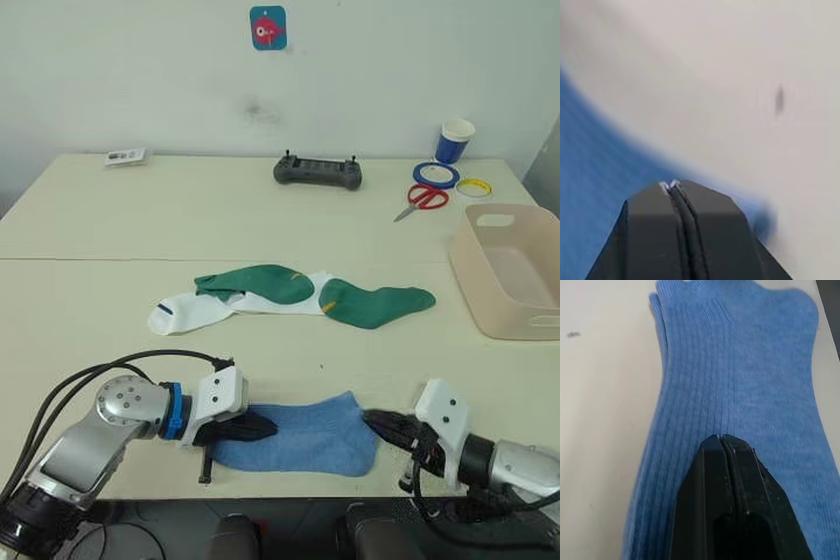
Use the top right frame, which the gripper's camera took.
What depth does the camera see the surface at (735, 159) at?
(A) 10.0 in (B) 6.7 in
(B) 6.7 in
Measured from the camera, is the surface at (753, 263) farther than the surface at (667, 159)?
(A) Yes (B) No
(B) No
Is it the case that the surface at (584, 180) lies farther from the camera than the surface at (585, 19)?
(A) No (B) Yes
(A) No
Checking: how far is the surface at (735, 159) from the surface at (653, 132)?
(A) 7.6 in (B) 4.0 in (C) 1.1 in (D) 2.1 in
(C) 1.1 in
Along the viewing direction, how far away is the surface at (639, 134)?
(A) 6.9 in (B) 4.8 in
(A) 6.9 in
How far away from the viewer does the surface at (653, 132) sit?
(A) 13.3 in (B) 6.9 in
(B) 6.9 in
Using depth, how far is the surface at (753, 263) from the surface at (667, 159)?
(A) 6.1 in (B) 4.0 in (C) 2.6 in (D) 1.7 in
(B) 4.0 in
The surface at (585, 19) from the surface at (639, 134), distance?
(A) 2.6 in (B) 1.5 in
(A) 2.6 in
